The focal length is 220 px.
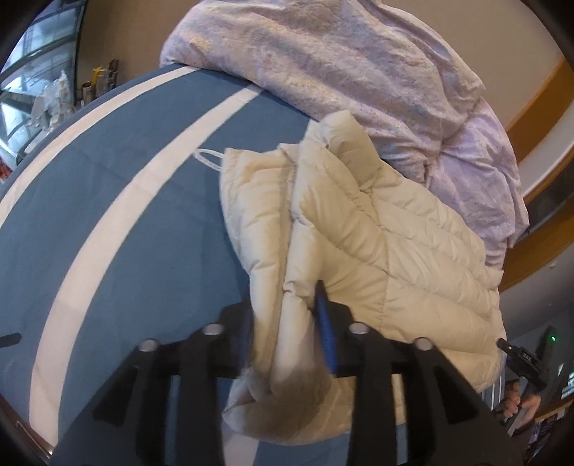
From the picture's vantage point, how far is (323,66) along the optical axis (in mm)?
301

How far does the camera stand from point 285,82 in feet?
1.02

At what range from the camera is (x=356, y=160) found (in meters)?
0.19

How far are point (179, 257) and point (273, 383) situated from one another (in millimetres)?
101

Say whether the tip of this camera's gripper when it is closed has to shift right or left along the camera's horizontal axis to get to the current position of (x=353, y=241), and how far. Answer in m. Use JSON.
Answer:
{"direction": "right", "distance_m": 0.051}

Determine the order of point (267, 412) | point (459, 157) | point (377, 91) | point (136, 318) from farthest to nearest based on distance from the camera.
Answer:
point (459, 157)
point (377, 91)
point (136, 318)
point (267, 412)

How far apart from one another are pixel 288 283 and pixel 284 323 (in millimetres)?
21

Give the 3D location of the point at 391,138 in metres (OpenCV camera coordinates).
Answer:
(0.207, -0.188, 0.370)

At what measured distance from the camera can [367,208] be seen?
193 millimetres

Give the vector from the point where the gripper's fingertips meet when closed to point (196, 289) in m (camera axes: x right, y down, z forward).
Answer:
(-0.059, 0.002, 0.004)

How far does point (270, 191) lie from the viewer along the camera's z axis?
14.7 cm

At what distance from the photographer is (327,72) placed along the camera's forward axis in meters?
0.31

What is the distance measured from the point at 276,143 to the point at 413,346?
26.1 cm

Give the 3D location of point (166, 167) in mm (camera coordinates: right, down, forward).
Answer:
(-107, -60, 170)

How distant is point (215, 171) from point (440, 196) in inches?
20.31

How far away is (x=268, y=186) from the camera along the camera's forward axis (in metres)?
0.15

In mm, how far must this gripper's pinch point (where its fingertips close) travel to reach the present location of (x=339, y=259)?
46

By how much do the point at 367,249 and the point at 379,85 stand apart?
341 millimetres

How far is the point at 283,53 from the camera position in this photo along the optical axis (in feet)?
0.94

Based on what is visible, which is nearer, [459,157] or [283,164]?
[283,164]

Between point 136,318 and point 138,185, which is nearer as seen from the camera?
point 136,318

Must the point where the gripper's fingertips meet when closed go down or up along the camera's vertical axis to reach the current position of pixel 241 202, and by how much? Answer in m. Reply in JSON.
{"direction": "up", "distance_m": 0.056}

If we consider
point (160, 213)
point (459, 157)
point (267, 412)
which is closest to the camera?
point (267, 412)

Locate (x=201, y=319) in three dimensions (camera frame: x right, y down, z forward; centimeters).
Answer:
(-5.4, 5.4, 12.6)

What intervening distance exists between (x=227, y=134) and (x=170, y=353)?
9.06 inches

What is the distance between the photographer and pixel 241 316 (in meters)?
0.09

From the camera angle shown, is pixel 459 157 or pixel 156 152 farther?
pixel 459 157
